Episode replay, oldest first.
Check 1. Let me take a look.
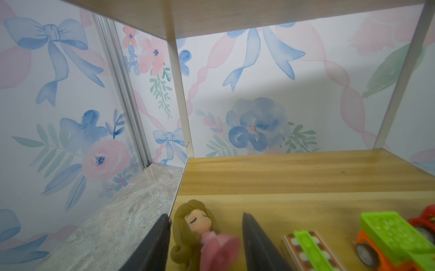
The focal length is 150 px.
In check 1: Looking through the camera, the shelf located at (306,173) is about 19.4 centimeters away.
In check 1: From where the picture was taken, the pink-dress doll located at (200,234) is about 11.2 centimeters away.
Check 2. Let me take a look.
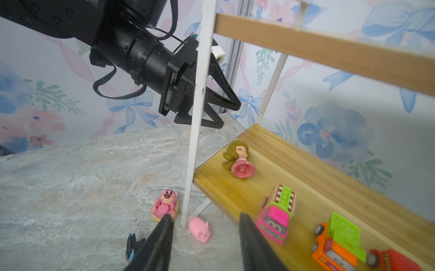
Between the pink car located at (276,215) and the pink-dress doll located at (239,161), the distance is 7.0 centimeters.
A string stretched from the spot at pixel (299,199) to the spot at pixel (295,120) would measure 31.1 centimeters.
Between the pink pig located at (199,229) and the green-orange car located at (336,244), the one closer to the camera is the green-orange car.
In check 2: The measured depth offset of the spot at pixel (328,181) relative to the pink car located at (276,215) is 8.3 centimeters.
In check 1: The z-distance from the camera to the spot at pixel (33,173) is 32.3 centimeters.
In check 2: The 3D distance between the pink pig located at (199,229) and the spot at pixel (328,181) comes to 23.3 centimeters.
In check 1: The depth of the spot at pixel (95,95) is 42.9 centimeters.
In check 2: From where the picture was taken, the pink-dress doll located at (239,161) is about 20.1 centimeters away.
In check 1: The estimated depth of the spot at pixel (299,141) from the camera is 36.2 centimeters.
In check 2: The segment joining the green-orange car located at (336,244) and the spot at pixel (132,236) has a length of 28.3 centimeters.
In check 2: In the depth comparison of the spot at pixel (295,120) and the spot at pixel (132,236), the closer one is the spot at pixel (132,236).
